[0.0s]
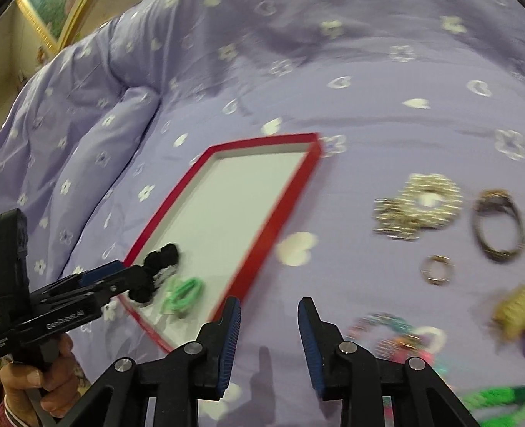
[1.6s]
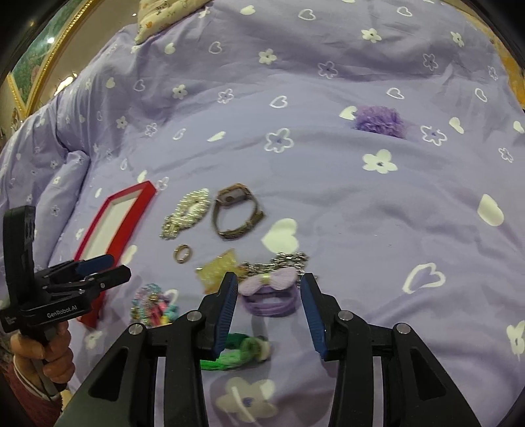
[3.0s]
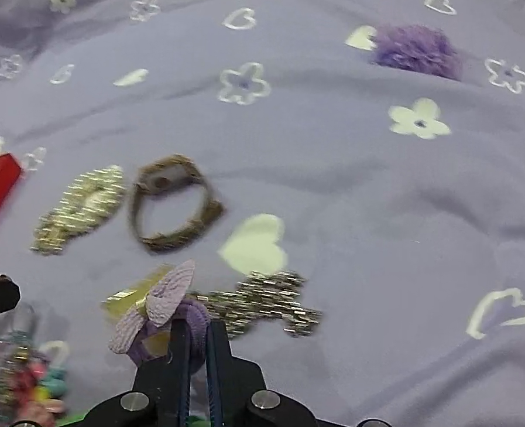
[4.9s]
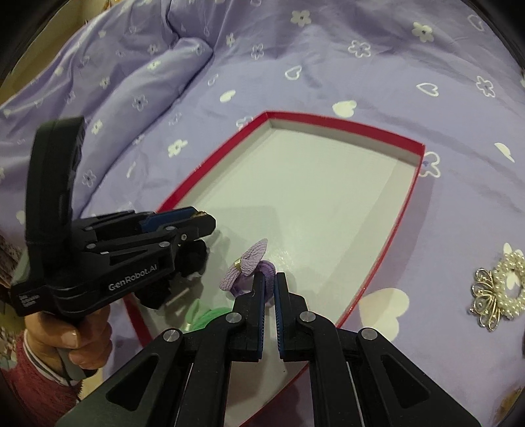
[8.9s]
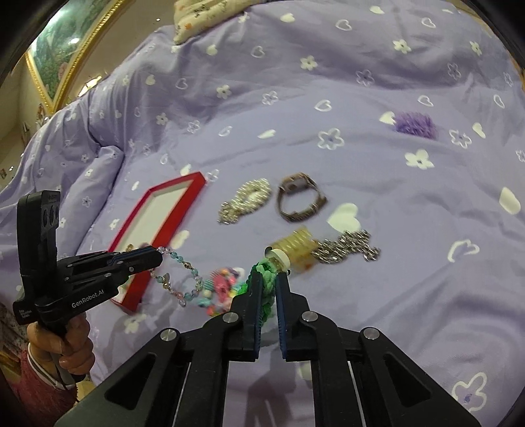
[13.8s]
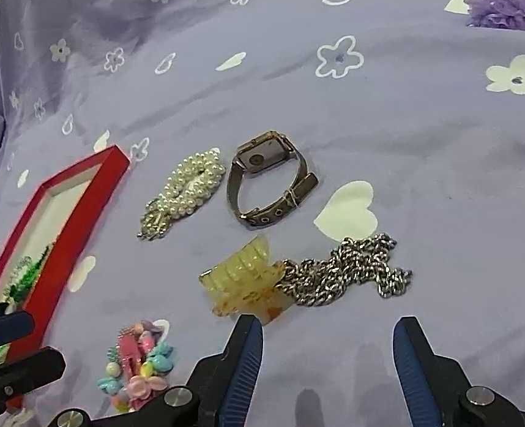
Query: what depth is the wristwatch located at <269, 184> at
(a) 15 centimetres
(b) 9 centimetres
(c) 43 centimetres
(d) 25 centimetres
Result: (d) 25 centimetres
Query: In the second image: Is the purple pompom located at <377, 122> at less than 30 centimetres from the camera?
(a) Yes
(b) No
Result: (a) Yes
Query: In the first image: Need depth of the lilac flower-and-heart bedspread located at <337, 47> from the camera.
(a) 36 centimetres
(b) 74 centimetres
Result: (a) 36 centimetres
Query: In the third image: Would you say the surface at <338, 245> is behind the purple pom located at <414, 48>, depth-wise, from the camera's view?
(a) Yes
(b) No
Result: (b) No
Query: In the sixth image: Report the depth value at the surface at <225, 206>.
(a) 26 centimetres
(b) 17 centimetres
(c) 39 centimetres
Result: (a) 26 centimetres
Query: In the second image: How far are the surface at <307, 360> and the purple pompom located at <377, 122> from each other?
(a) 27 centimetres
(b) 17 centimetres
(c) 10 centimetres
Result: (a) 27 centimetres
